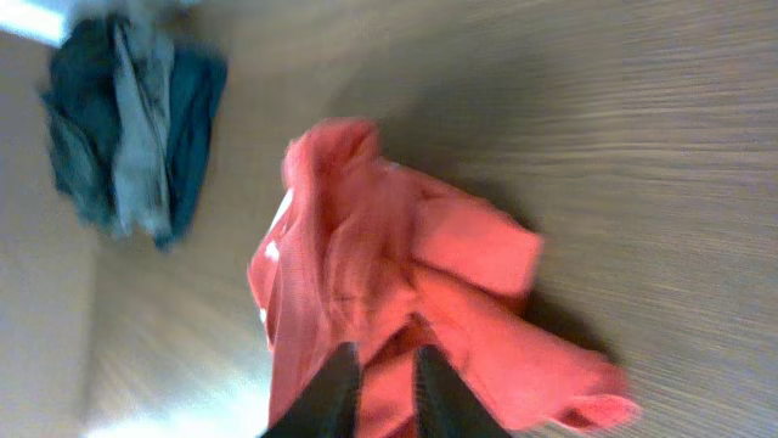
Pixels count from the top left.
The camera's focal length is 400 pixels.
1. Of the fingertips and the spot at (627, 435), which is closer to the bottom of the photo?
The spot at (627, 435).
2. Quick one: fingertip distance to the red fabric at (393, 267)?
4.9 inches.
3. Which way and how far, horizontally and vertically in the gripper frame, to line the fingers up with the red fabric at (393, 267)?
Right by 0.1 inches and down by 1.8 inches.
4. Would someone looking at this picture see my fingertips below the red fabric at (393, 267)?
Yes.
